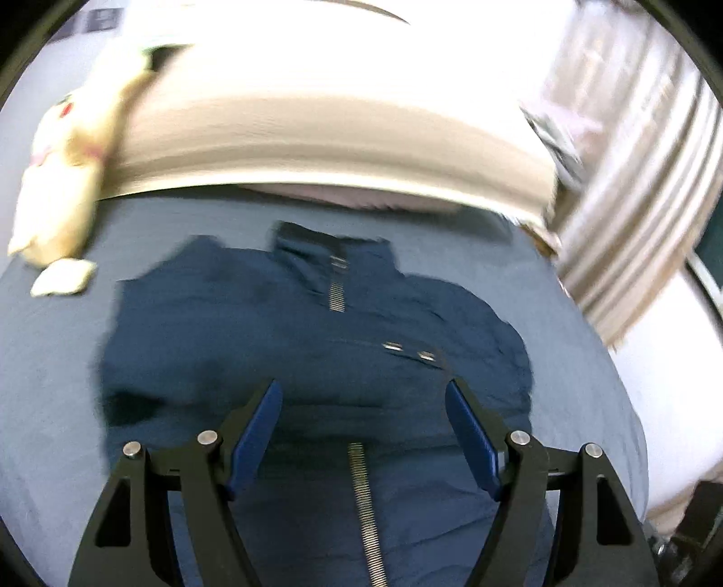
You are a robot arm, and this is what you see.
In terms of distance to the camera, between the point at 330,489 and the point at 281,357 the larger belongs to the point at 281,357.
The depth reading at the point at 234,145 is 36.5 centimetres.
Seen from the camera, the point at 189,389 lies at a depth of 21.0 centimetres.
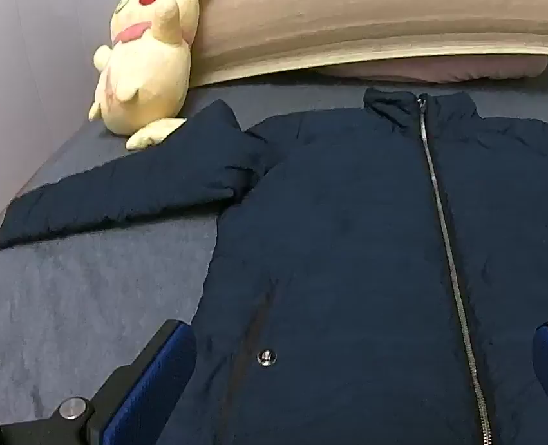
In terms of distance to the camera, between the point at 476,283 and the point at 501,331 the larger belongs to the point at 476,283.
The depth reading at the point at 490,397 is 21.7 centimetres.
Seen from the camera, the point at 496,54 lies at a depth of 65.6 centimetres.
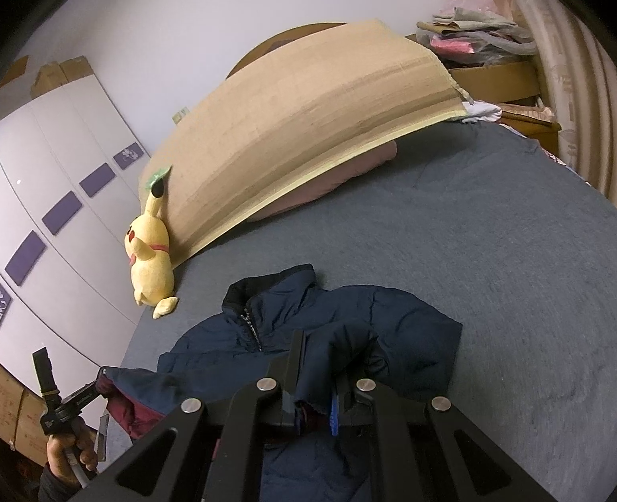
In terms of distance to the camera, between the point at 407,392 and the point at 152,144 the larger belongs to the point at 152,144.
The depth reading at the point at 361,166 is 61.7 centimetres.
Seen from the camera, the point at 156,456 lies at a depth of 4.1 centimetres.
